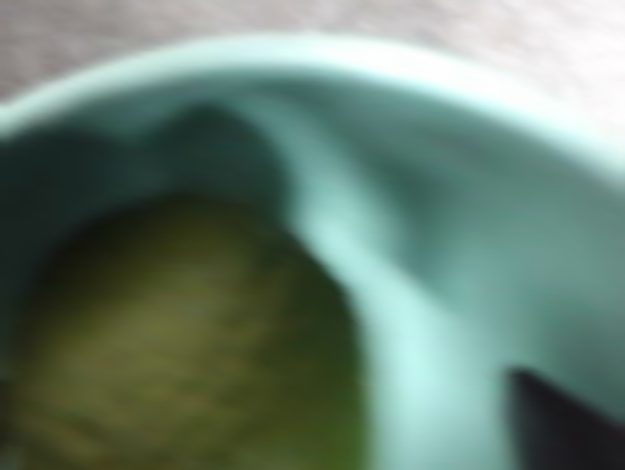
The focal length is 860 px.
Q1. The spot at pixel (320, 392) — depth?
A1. 10.9cm

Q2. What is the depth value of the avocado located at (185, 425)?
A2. 10.0cm

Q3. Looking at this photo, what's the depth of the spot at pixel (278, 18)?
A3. 13.9cm

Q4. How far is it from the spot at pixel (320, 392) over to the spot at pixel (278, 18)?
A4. 6.3cm

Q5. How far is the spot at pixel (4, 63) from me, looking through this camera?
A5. 13.2cm

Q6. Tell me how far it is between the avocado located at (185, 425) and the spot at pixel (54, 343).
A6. 1.8cm

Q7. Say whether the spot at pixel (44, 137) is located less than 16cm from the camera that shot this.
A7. yes

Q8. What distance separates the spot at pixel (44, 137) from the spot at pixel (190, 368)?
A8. 3.4cm

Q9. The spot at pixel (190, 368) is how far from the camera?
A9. 10.0cm

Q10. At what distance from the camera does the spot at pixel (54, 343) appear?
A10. 10.2cm

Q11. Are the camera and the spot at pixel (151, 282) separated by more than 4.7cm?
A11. yes

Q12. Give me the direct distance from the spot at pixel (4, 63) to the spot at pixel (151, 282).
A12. 5.4cm

